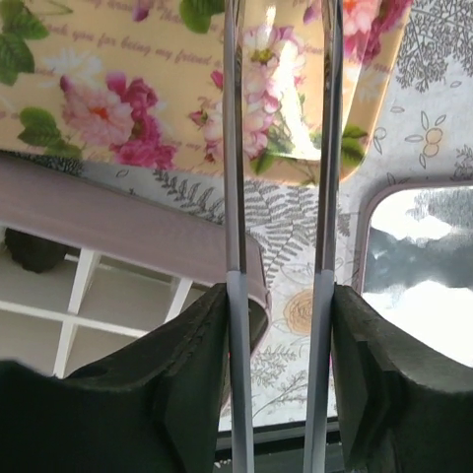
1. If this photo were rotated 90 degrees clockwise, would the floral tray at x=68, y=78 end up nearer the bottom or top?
top
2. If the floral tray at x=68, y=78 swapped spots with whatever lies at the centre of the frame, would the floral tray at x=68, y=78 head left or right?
right
